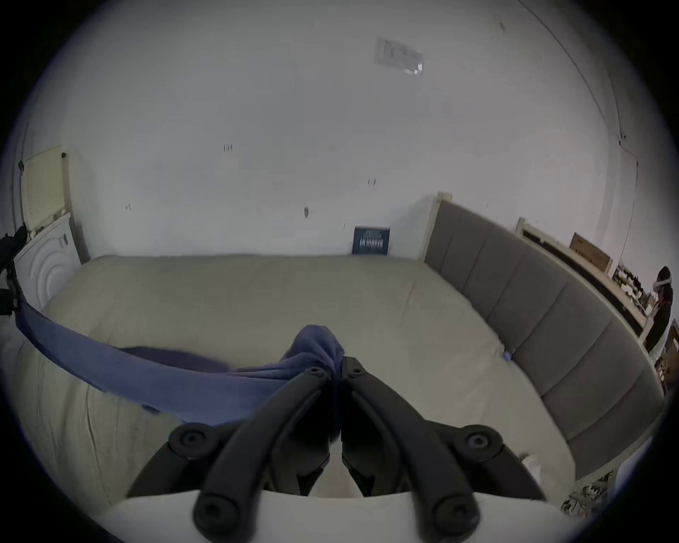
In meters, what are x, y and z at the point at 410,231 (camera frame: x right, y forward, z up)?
(0.356, 0.954, 0.201)

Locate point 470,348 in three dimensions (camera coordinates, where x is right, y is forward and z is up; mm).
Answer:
(345, 432, -202)

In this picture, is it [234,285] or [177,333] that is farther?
[234,285]

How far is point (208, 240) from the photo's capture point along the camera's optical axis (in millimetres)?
797

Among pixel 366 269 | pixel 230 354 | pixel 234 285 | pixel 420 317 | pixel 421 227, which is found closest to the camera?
pixel 230 354

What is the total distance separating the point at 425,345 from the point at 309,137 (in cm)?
81.5

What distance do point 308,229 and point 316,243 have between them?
0.256ft

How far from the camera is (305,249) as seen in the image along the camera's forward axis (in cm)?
91.1

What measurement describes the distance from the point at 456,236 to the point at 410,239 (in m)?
0.30

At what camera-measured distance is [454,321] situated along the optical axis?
20.51 inches

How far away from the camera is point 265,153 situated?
0.67m

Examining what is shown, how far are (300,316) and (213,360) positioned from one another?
0.25m

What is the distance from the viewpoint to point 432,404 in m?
0.32

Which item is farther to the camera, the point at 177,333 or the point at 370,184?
the point at 370,184

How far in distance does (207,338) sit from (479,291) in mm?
809

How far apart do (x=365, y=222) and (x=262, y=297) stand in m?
0.56

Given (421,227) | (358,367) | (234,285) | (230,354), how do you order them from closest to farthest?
1. (358,367)
2. (230,354)
3. (234,285)
4. (421,227)

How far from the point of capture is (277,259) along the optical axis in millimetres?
812

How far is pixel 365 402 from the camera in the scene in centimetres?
6.8

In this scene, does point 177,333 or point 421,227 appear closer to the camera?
point 177,333

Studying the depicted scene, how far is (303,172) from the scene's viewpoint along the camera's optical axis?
0.74 m

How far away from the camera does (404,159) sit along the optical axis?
0.77 m

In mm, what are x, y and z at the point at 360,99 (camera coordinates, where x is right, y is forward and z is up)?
(85, 609, 691)
